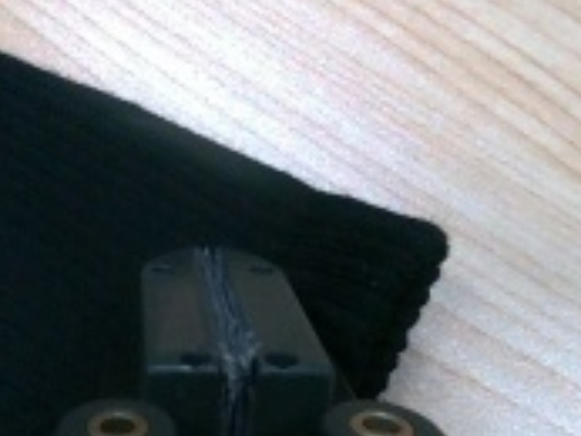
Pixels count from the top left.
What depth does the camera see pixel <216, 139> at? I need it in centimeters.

12.9

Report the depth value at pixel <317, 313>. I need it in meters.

0.096

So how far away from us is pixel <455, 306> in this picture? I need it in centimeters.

12.0

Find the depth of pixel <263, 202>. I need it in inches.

4.1

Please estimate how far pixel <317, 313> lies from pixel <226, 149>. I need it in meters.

0.042

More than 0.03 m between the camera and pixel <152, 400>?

Yes

